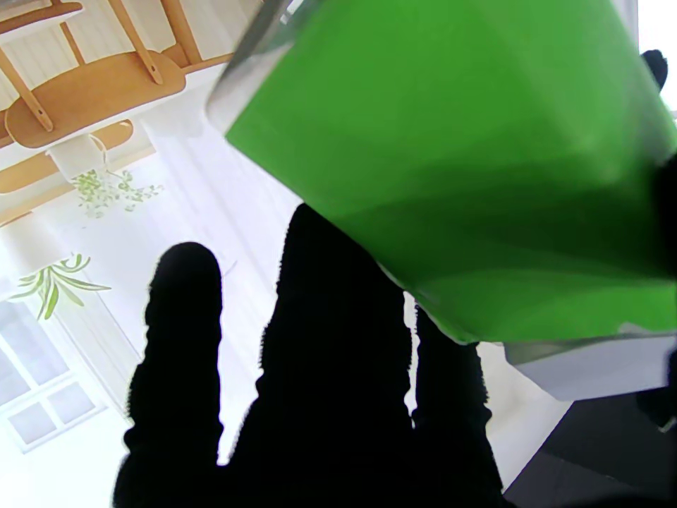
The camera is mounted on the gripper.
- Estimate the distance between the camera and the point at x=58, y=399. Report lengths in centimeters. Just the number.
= 42.4
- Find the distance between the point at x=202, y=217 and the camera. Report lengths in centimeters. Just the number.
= 45.2
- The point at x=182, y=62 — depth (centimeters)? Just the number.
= 43.7
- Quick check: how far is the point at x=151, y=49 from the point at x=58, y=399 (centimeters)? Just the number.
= 38.7
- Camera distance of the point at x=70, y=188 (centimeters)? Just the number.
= 41.4
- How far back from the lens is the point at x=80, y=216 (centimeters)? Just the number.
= 41.8
